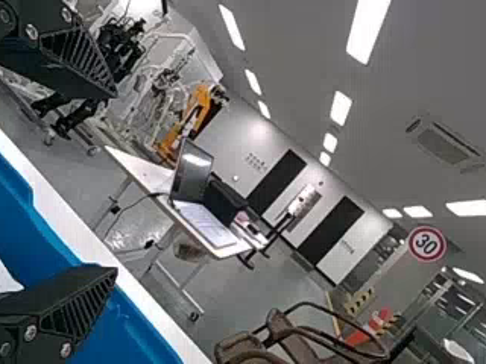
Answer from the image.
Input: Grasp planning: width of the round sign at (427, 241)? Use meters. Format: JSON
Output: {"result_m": 0.48}
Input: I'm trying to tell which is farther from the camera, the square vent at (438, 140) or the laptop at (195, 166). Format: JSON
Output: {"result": "square vent"}
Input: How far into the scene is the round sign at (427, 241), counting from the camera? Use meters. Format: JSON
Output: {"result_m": 4.30}
